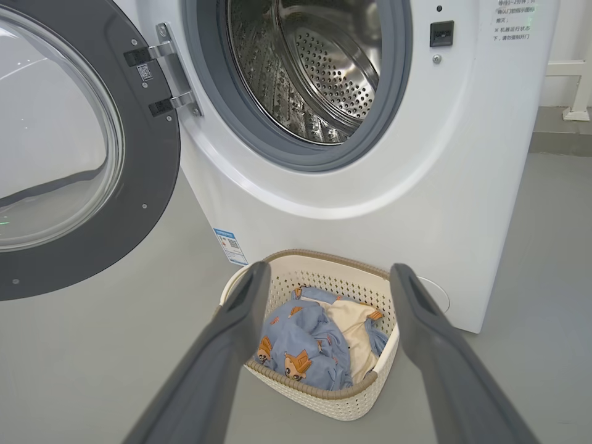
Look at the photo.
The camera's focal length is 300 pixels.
[request] Depth reading at the point at (502, 18)?
[reply] Approx. 23.8 centimetres.
[request] Which is farther away in this picture, the point at (555, 64) or the point at (271, 172)?
[reply] The point at (555, 64).
[request] Guess how far the point at (139, 346) is from the lens.
[reply] Approx. 65.7 centimetres.
[request] Say the depth of the point at (365, 134).
[reply] Approx. 38.7 centimetres.
[request] Please tell me the depth of the point at (60, 77) as seen from the camera.
[reply] Approx. 39.7 centimetres.
